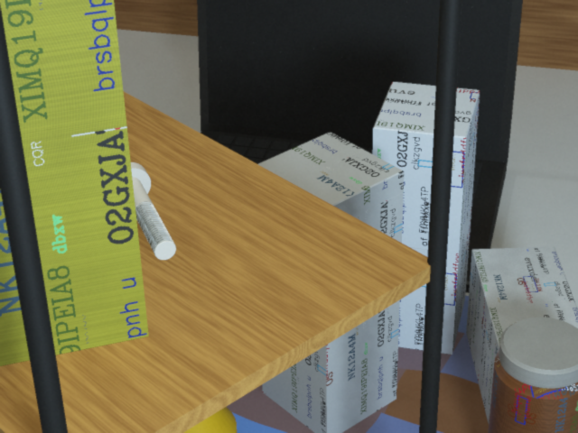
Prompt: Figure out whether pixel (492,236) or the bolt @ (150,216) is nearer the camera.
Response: bolt @ (150,216)

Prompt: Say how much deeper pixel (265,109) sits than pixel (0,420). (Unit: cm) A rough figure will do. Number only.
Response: 68

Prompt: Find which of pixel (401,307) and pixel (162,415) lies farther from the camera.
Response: pixel (401,307)

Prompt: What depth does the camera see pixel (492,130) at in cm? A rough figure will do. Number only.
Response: 119

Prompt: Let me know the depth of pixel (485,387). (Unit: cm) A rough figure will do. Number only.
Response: 91

